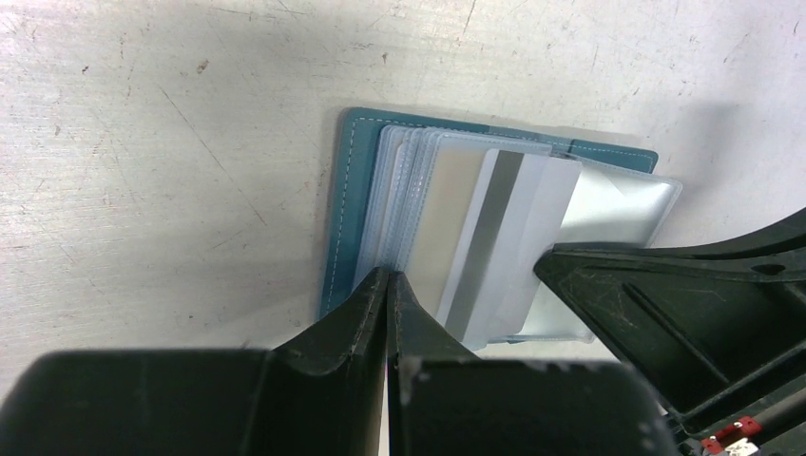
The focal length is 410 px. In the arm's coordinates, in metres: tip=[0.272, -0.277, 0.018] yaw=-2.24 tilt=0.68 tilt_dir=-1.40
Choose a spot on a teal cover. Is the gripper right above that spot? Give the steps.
Teal cover: pixel (365, 121)
Spot straight below the gripper: (371, 264)
Error right in the picture ≈ -0.002 m
Error up in the picture ≈ 0.054 m
Picture right, in the arm's axes = (cos(yaw), sin(yaw)) = (cos(-2.24), sin(-2.24)) = (-0.620, -0.784)
Picture up, in the arm's axes = (-sin(yaw), cos(yaw)) = (0.784, -0.620)
Move = error right × picture right + error up × picture up = -0.002 × (-0.620, -0.784) + 0.054 × (0.784, -0.620) = (0.044, -0.032) m
Target = tip + move = (0.272, -0.277) + (0.044, -0.032) = (0.316, -0.309) m
Length of the move = √(0.044² + (-0.032)²) = 0.054 m
Lined up (within 0.02 m)? 0.054 ≥ 0.02, so no
